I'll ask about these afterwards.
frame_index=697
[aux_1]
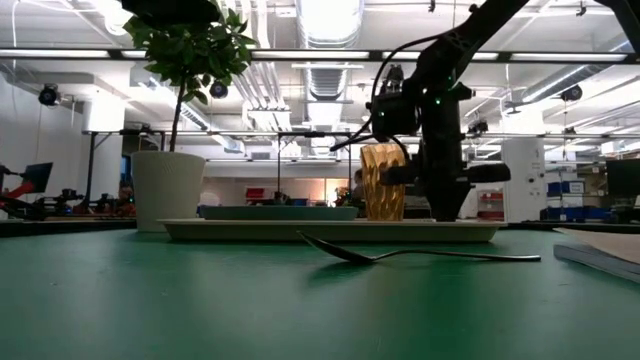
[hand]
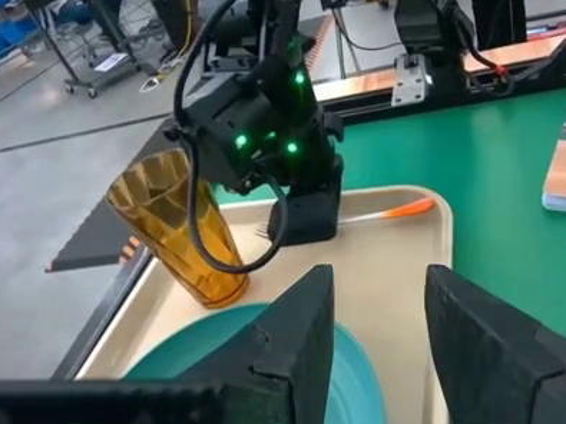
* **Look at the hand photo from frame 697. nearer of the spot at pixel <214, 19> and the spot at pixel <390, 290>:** the spot at pixel <214, 19>
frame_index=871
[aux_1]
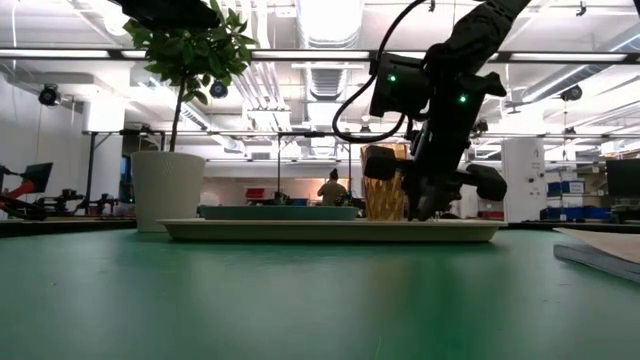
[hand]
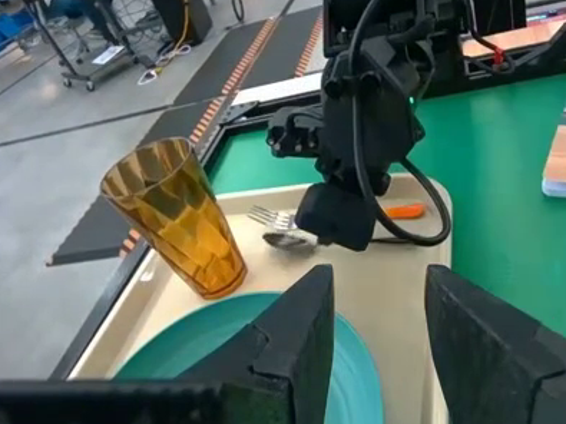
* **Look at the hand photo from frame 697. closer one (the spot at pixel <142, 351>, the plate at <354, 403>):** the plate at <354, 403>
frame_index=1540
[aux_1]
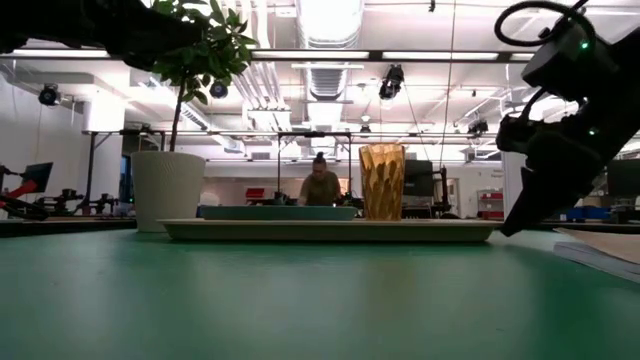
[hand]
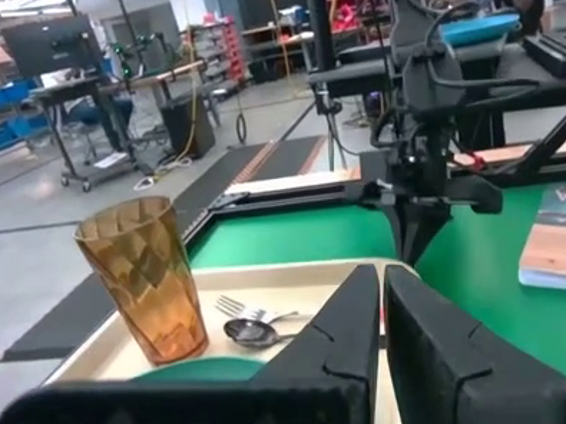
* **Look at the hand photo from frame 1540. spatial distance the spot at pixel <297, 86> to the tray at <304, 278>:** 590.5 cm
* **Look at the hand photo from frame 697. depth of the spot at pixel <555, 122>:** 55.6 cm
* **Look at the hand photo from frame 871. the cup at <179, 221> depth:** 45.7 cm
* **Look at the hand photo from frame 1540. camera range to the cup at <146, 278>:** 46.0 cm
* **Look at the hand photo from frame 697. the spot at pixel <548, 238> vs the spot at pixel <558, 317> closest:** the spot at pixel <558, 317>
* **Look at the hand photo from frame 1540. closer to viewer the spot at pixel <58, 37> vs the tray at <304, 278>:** the tray at <304, 278>
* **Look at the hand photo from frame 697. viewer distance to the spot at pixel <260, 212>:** 60.7 cm
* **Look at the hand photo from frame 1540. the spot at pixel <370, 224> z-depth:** 67.3 cm
